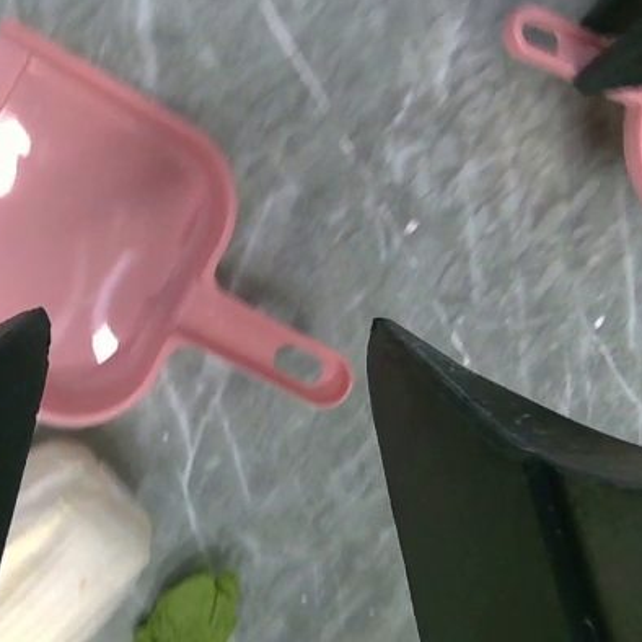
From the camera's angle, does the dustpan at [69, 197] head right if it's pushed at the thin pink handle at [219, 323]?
yes

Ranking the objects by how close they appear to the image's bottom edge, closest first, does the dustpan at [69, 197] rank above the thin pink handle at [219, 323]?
no

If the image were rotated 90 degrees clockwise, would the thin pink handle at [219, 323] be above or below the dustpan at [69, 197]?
below

